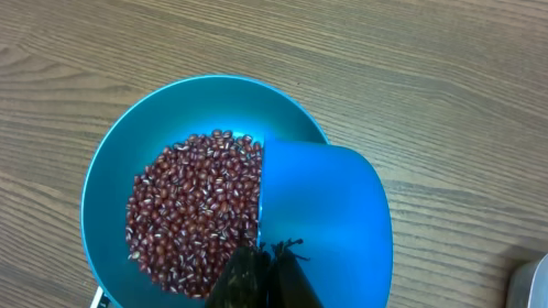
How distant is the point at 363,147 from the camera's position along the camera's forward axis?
0.333 metres

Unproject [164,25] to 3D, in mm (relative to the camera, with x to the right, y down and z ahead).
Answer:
(-115, -135, 368)

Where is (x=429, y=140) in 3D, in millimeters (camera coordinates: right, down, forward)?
(146, -13, 334)

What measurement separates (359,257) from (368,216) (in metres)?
0.013

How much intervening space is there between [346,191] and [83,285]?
0.292 metres

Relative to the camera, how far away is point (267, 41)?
36.1 cm

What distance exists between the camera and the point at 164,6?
0.374m

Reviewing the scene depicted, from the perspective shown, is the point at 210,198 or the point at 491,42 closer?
the point at 210,198

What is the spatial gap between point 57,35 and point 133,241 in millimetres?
257

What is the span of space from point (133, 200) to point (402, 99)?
0.256m

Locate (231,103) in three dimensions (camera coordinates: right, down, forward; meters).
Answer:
(-0.032, -0.038, 0.268)

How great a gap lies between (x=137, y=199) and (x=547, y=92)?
1.269 feet

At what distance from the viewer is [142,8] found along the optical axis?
37.4cm

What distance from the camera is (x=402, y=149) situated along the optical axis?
332 millimetres

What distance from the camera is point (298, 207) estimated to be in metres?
0.108

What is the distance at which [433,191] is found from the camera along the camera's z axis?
323 mm

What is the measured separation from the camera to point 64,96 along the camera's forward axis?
35.2cm

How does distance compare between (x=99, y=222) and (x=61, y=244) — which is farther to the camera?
(x=61, y=244)

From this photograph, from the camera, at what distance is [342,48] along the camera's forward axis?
35.8 cm

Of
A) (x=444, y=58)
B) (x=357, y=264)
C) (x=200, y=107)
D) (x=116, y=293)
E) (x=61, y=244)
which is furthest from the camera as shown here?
(x=444, y=58)

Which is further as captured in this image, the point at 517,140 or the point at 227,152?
the point at 517,140

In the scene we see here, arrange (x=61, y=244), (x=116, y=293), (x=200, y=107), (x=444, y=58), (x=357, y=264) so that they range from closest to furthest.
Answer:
1. (x=357, y=264)
2. (x=116, y=293)
3. (x=200, y=107)
4. (x=61, y=244)
5. (x=444, y=58)

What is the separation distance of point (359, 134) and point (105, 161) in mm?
218
